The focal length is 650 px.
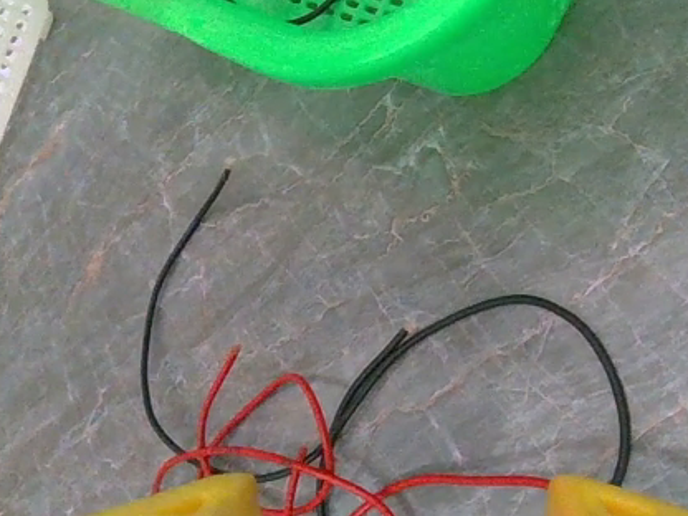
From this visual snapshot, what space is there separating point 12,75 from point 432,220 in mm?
321

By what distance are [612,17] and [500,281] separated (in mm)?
107

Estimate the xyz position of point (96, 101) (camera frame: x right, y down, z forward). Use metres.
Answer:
(-0.148, -0.094, 0.404)

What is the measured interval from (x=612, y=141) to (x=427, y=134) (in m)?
0.076

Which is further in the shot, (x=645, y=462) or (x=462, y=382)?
(x=462, y=382)

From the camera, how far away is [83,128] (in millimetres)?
405

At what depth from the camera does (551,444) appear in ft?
0.702

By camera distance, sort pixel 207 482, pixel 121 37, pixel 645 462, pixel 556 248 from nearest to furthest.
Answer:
pixel 207 482
pixel 645 462
pixel 556 248
pixel 121 37

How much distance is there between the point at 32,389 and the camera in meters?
0.381

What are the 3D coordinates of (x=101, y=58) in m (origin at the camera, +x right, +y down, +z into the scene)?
(-0.148, -0.122, 0.410)

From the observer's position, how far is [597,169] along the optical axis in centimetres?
22.4

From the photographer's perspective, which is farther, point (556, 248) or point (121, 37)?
point (121, 37)

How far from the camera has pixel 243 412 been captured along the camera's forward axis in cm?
28.9

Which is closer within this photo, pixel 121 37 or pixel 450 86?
pixel 450 86

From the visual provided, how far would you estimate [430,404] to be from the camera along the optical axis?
242 mm

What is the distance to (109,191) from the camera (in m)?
0.378

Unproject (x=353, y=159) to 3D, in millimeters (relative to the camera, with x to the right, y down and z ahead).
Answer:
(4, -43, 286)

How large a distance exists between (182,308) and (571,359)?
0.192 m

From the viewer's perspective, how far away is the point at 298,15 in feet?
1.031

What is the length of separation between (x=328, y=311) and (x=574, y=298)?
105mm

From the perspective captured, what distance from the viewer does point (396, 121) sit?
0.277 metres

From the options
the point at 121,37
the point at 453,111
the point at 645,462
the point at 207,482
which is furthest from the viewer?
the point at 121,37

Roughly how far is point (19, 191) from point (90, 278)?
0.104 meters
